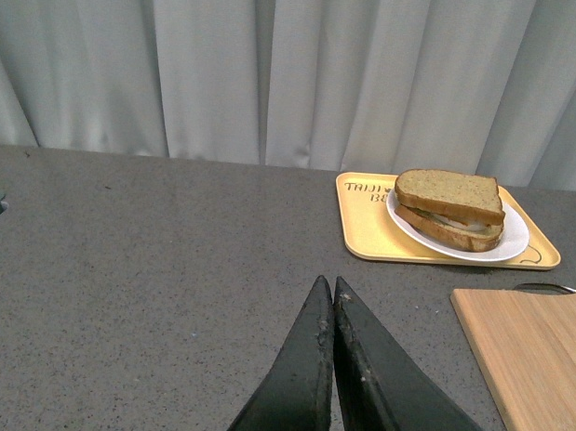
- Can you tell how far point x=430, y=122 is from the camera? Answer in centimeters. Return JSON.
- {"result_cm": 64.1}
- Which one is less deep in the scene, point x=92, y=370 or point x=136, y=87? Return JSON.
- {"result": "point x=92, y=370"}
- Looking at this photo, is point x=292, y=209 farther from the camera than point x=12, y=403? Return JSON.
- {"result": true}
- From the camera, how far is point x=547, y=74? Answer in centimeters. Return JSON.
- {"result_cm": 59.4}
